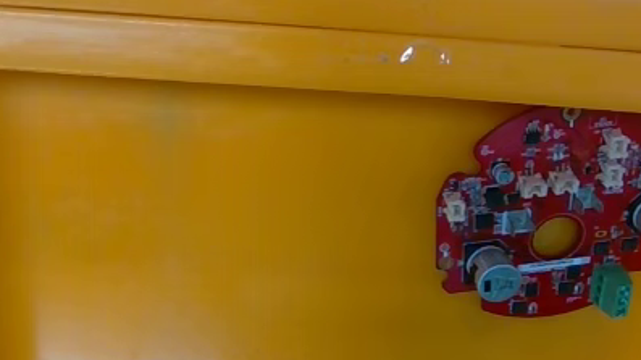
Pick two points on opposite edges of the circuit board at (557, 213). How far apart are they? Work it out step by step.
Actual size ≈ 7.3 cm
Endpoints: (437, 204), (631, 219)
Size in pixels = √((631 - 437)² + (219 - 204)²) = 195 px
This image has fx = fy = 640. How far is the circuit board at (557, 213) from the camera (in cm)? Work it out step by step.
Distance from the camera = focal length · actual size / size in pixels = 640 · 7.3 / 195 = 24.0 cm
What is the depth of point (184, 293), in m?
0.252
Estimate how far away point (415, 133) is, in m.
0.229
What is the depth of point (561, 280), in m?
0.247
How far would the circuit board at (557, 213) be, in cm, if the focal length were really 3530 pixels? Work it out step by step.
Distance from the camera = focal length · actual size / size in pixels = 3530 · 7.3 / 195 = 132.1 cm
